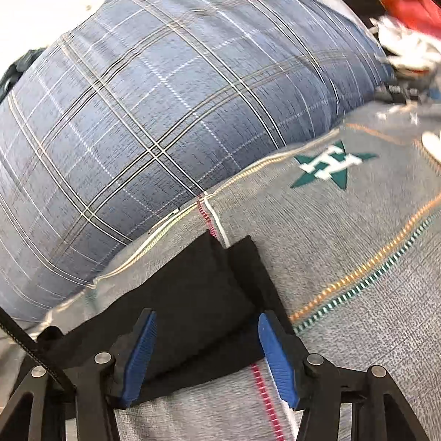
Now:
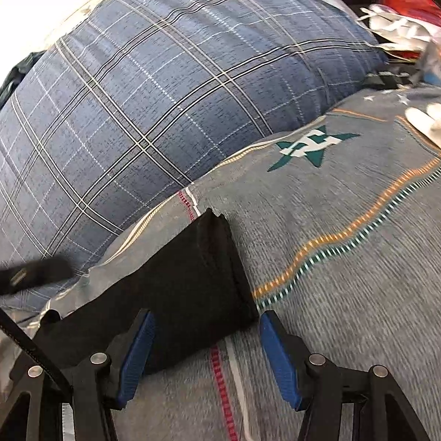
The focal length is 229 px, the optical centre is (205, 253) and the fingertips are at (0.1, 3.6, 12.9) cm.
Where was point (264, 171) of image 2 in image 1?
[287, 187]
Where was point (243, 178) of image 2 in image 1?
[265, 194]
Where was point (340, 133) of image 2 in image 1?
[359, 152]
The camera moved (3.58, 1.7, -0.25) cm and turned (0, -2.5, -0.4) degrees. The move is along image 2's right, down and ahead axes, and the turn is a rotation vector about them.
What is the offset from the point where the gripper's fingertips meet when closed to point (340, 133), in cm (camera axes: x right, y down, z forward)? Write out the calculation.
Same point in image 1: (359, 152)
Lens distortion: too large to triangulate
Estimated depth ≈ 17.9 cm
Right of the camera ≈ 13.7 cm
Down from the camera ≈ -12.2 cm
Offset = (right, down, depth) - fingertips = (13.7, -12.2, 17.9) - (0.1, 3.6, 12.9) = (13.6, -15.8, 5.0) cm
Would the fingertips close on that exact spot? no
